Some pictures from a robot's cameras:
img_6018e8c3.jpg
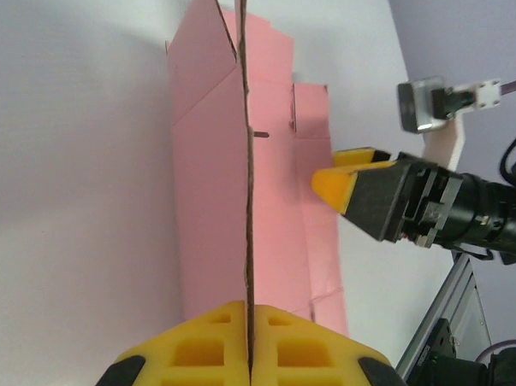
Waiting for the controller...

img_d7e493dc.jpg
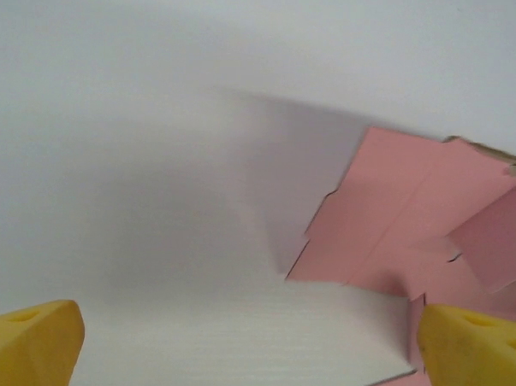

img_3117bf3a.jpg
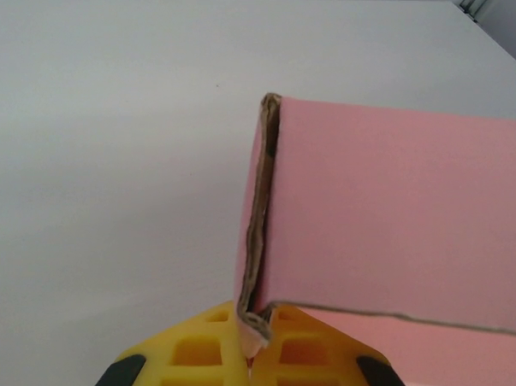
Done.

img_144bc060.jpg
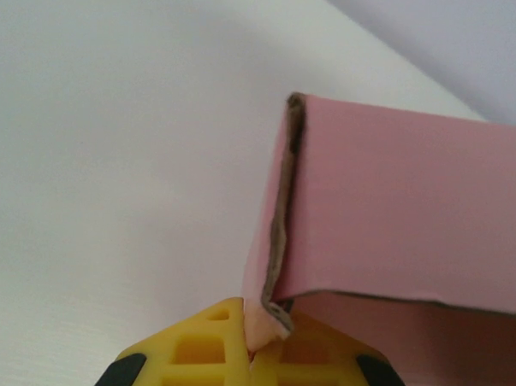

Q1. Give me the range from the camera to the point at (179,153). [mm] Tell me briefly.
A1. About 273 millimetres.

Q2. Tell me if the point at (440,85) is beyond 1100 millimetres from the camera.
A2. Nope

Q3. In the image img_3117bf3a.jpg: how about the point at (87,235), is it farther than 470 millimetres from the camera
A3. Nope

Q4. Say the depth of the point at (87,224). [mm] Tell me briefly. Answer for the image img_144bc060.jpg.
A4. Somewhere near 230 millimetres.

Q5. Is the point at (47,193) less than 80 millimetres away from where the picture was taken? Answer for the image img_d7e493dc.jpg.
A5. Nope

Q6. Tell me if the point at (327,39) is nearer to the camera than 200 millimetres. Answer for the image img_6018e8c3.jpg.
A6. Nope

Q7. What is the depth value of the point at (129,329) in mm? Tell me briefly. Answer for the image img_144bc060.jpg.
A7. Around 227 millimetres.

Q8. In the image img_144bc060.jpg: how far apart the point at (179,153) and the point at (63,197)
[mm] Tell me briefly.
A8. Looks like 91 millimetres.

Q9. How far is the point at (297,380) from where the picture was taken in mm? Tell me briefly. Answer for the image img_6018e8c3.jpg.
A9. Depth: 58 millimetres.

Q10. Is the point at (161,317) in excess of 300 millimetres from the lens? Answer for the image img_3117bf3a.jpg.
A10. Nope

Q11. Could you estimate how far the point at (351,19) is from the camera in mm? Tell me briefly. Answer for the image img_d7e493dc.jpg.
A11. That's 260 millimetres.

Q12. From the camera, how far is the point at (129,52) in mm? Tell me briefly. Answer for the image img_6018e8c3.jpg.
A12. It's about 213 millimetres away.

